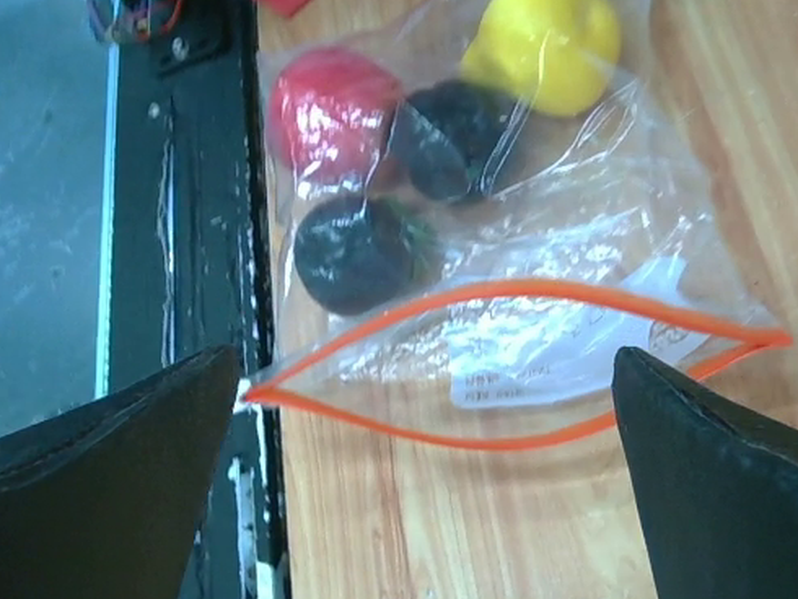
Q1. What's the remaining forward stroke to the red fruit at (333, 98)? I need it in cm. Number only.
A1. 20.2

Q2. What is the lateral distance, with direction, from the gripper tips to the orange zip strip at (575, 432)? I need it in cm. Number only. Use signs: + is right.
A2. 6.8

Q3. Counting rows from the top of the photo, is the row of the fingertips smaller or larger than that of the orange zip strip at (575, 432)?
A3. smaller

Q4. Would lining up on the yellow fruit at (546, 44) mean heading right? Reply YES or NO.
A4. YES

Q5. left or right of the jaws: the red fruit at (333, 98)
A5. left

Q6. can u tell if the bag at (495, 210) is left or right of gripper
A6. right

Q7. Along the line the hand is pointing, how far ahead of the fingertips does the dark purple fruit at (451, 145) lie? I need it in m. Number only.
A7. 0.182

